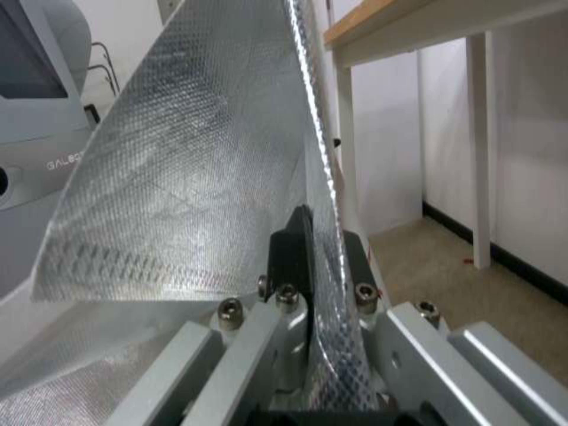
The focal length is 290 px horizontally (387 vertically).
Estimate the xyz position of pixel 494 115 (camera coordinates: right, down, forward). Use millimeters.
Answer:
(727, -266, 989)

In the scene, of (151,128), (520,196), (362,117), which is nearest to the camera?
(151,128)

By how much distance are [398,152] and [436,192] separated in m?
0.239

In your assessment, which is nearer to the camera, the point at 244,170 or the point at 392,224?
the point at 244,170

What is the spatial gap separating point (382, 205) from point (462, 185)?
0.360 m

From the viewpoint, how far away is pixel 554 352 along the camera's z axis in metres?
0.753

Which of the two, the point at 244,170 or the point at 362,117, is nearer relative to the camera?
the point at 244,170

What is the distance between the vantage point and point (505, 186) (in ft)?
3.287

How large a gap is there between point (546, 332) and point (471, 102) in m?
0.559

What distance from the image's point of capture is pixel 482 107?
3.054 feet

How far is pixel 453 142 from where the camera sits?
1216mm

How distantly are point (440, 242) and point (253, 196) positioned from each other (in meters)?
1.295

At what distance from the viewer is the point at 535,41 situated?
80.8 cm

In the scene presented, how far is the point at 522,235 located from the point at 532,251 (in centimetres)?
4.8

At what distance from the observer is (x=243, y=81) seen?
0.535 ft

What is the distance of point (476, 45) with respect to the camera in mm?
876

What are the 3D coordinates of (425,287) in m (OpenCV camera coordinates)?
(0.522, 0.199, 1.066)

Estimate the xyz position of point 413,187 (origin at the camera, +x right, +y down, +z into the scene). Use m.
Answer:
(0.648, -0.108, 1.448)

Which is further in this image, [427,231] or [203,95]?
[427,231]

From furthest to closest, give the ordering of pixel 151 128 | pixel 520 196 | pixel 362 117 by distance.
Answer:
pixel 362 117 → pixel 520 196 → pixel 151 128

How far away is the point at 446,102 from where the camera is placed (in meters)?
1.204

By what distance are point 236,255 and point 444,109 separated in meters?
1.315

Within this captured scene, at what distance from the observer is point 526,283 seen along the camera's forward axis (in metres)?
0.961
